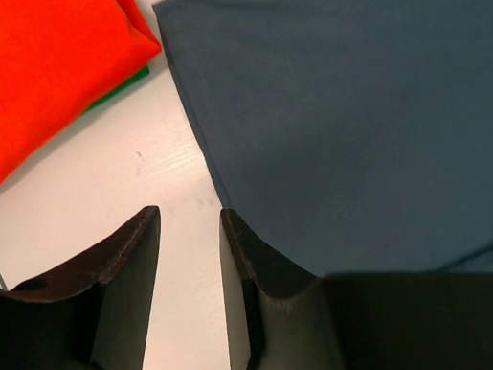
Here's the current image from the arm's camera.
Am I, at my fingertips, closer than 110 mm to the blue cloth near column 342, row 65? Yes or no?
No
